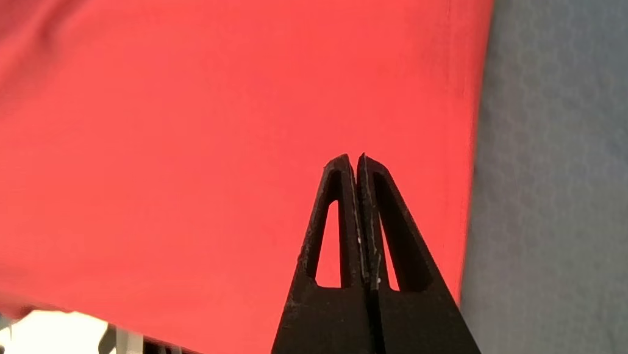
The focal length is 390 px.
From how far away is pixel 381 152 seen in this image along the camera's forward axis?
197mm

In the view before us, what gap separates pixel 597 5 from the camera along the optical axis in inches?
5.96

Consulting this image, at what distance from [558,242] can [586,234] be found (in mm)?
12

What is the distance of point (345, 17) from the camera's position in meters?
0.188

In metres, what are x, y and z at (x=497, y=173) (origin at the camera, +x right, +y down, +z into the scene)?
(0.084, -0.001, 0.178)

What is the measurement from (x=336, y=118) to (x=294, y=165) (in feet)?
0.112

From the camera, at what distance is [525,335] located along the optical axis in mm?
192

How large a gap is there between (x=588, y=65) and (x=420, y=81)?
0.222 ft

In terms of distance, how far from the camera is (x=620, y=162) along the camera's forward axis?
160 millimetres

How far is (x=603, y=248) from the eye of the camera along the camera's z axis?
16.9cm

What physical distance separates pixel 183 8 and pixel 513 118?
0.582 ft

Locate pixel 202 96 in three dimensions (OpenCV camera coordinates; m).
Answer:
(-0.063, -0.045, 0.224)

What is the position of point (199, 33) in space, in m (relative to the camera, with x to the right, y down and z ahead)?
(-0.063, -0.079, 0.216)

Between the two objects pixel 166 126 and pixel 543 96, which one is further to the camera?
pixel 166 126

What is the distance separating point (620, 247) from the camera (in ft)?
0.547

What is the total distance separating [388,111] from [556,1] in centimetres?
8.1

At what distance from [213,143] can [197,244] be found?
0.064 m

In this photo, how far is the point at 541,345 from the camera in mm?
191

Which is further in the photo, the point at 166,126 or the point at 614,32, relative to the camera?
the point at 166,126

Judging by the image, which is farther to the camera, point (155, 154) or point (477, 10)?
point (155, 154)

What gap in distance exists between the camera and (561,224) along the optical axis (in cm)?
17.3
